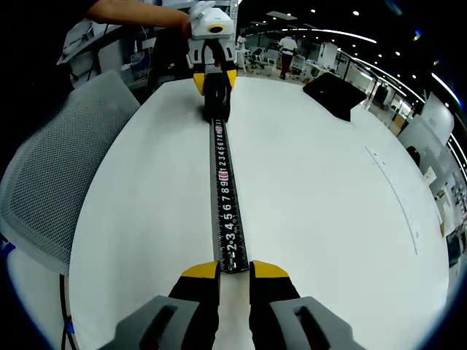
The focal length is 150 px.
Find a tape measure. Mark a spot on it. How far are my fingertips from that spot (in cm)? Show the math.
Where the fingertips would meet: pixel (240, 255), depth ~ 12.5 cm
Tape measure: pixel (232, 257), depth ~ 12.3 cm
Ahead = object depth - fingertip depth = 12.3 - 12.5 = -0.2 cm
Right of the fingertips ~ -0.7 cm
Down from the fingertips ~ 0.0 cm
Distance = sqrt(ahead**2 + right**2 + down**2) = sqrt((-0.2)**2 + (-0.7)**2 + 0.0**2) = 0.7 cm
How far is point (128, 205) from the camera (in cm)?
15.2
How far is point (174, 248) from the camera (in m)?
0.132
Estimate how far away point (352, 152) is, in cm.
25.5
